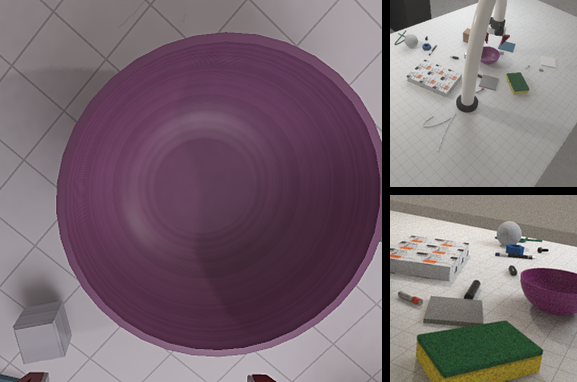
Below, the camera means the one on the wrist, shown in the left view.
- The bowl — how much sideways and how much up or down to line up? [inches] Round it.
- Correction is 1in to the right and 2in up.
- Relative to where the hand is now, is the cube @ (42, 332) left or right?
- Hmm, left.
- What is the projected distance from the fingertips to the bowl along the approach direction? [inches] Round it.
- It's 3in.
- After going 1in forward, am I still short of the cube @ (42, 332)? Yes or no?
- yes
